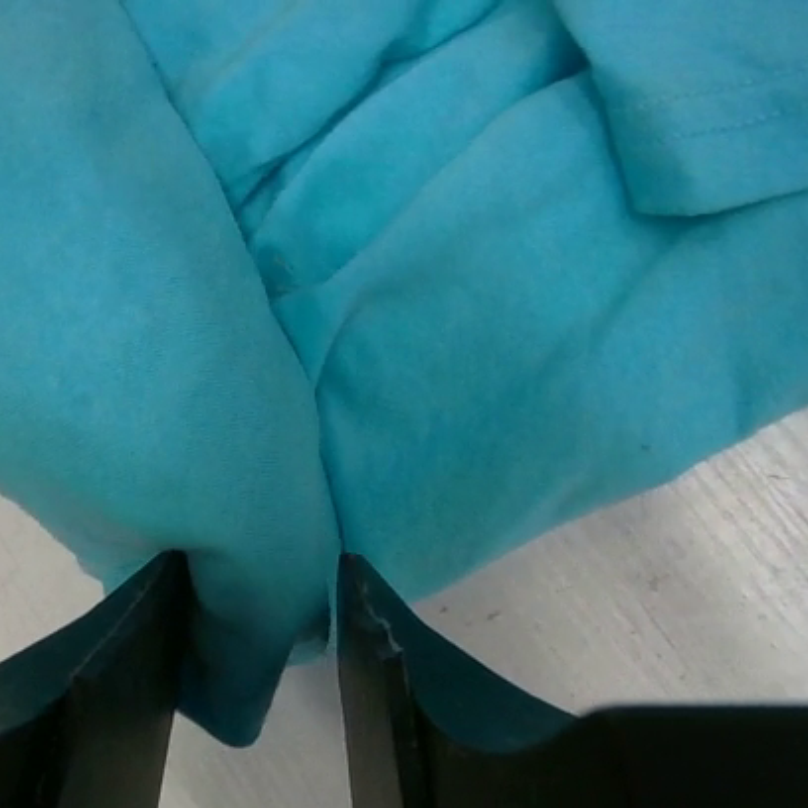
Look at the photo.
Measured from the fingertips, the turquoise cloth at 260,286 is 5.6cm away.
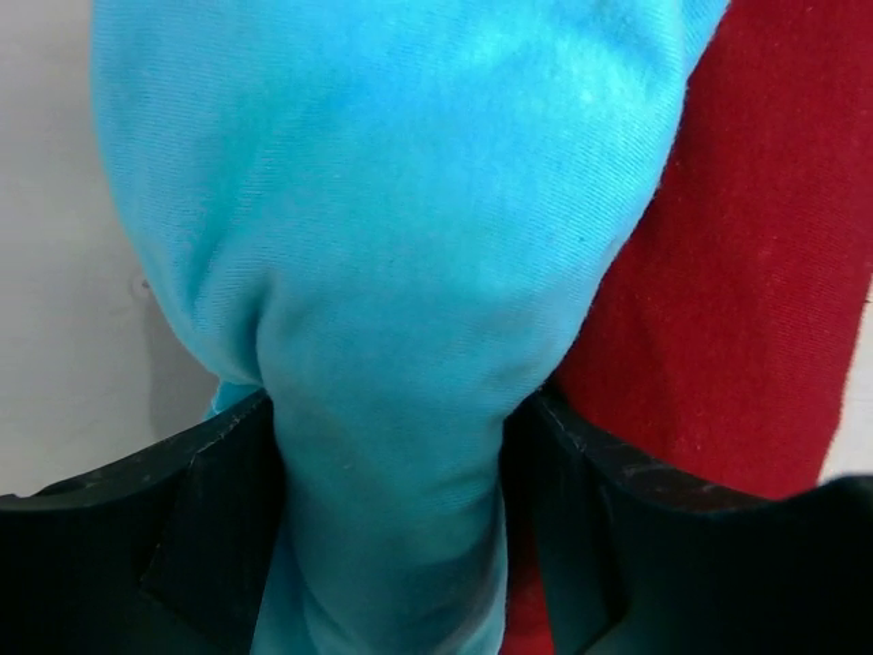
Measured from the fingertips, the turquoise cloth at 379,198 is 7.7cm away.
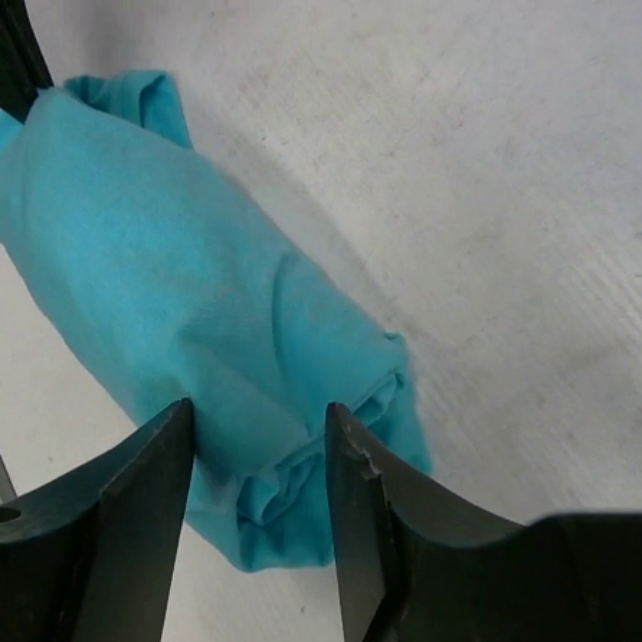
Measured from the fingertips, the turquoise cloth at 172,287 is 5.1cm away.
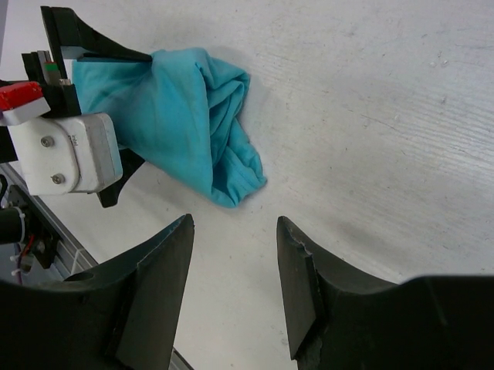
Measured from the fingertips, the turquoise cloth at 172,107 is 14.2cm away.
